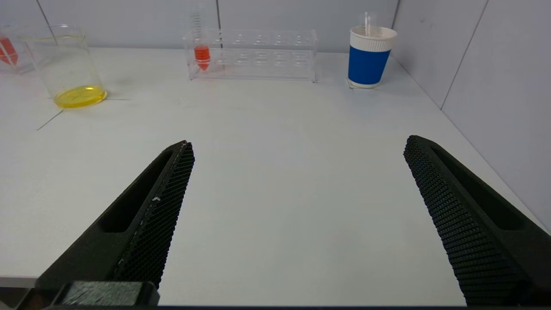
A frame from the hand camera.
point (449, 19) z distance from camera - 16.7 inches
distance from camera to point (457, 135) - 15.3 inches
distance from camera to point (41, 154) - 13.3 inches
farther item, point (392, 287) vs point (207, 156) - point (207, 156)
